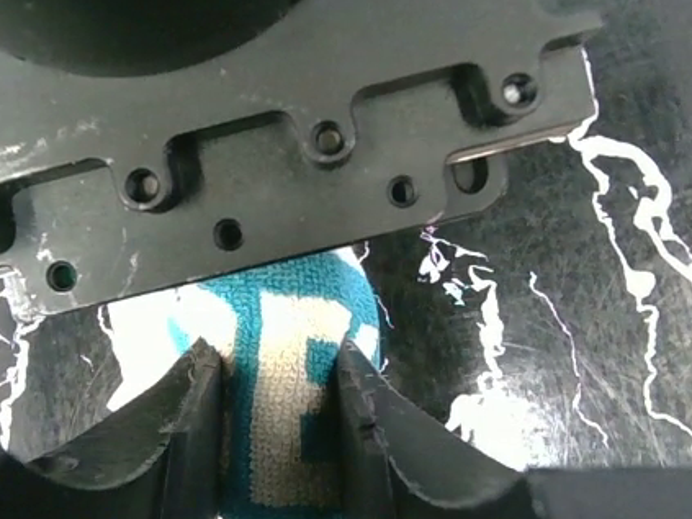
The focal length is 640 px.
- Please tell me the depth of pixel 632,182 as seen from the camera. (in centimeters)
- 17.8 cm from the camera.
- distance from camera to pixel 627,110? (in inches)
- It's roughly 7.1 in from the lens.
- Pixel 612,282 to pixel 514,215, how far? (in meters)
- I get 0.031 m.
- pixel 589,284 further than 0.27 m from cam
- nope
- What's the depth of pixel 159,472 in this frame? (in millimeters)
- Estimated at 68 mm.
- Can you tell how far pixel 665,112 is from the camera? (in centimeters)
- Pixel 665,112 sits about 18.0 cm away.
